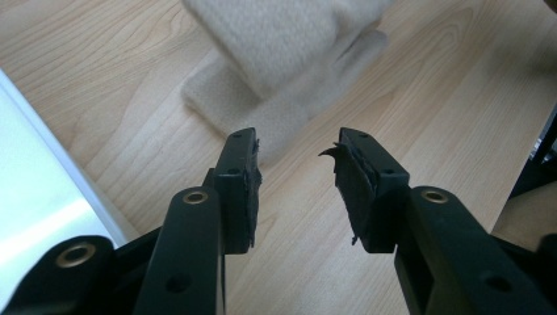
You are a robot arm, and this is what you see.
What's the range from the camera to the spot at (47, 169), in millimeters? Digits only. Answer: 167
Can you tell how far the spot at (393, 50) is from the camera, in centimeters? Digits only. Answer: 25.2
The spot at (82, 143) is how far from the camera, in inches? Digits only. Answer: 6.9
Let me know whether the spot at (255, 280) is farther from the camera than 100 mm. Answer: Yep.
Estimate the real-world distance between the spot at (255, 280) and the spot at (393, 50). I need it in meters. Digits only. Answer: 0.221
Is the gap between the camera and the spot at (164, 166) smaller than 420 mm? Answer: Yep.
